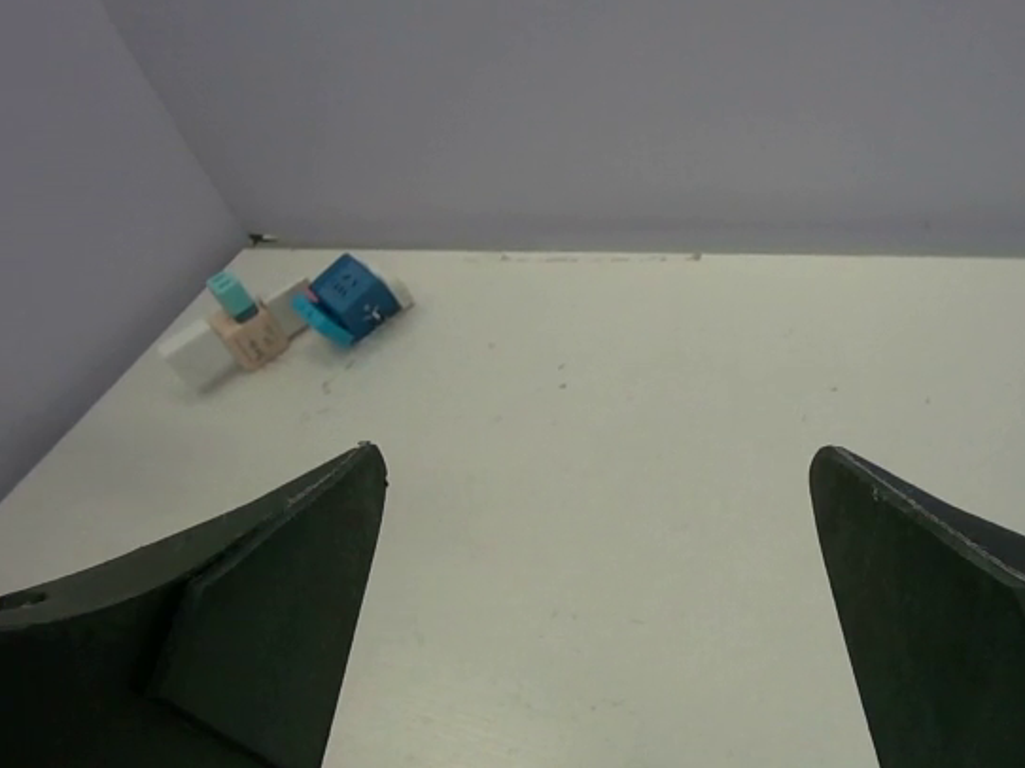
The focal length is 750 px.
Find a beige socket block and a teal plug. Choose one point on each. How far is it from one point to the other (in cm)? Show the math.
Beige socket block: at (258, 339), depth ≈ 82.0 cm
Teal plug: at (224, 286), depth ≈ 78.0 cm
Difference in the image plane ≈ 5.7 cm
Depth difference = 82.0 - 78.0 = 4.0 cm
Distance = √(difference in the image plane² + depth difference²) = √(5.7² + 4.0²) = 7.0 cm
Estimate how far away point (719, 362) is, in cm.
68.9
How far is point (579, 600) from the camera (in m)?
0.549
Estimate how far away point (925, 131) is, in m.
0.683
